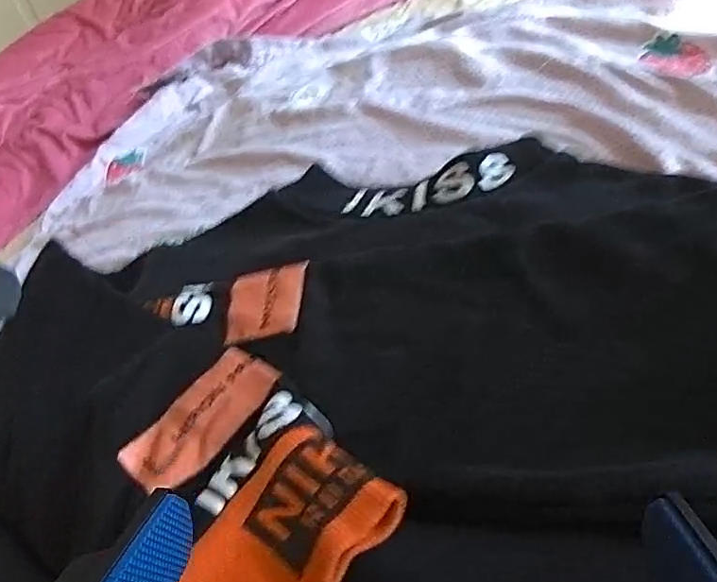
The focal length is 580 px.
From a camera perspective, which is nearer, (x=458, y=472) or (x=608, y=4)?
(x=458, y=472)

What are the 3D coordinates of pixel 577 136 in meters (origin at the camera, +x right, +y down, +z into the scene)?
(0.129, -0.095, 0.322)

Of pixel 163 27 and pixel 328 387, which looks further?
pixel 163 27

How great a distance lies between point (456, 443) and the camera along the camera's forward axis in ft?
0.63

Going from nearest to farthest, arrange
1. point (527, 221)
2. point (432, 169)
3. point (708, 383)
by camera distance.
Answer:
point (708, 383) < point (527, 221) < point (432, 169)

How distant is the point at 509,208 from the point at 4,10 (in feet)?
8.79

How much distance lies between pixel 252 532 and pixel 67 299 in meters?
0.19

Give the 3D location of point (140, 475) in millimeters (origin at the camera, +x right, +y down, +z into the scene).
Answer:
(-89, 72, 213)

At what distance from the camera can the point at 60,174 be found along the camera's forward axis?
0.74 meters

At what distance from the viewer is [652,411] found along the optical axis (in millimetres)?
168

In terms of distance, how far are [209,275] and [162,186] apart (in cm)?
21.7

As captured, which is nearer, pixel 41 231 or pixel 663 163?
pixel 663 163

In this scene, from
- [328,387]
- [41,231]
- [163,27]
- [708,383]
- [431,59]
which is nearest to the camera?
[708,383]

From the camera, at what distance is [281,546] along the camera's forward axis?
6.72 inches

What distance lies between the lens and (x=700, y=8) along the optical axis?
0.42 m

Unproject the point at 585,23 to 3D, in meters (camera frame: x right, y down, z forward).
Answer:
(0.183, -0.229, 0.423)

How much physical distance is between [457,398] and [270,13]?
780mm

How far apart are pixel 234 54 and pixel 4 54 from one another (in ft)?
1.91

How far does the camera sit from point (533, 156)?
290 millimetres

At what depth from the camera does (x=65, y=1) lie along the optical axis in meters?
2.31

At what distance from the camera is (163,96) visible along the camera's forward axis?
719mm

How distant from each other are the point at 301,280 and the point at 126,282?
148 mm

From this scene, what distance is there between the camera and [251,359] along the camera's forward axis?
24.3 cm
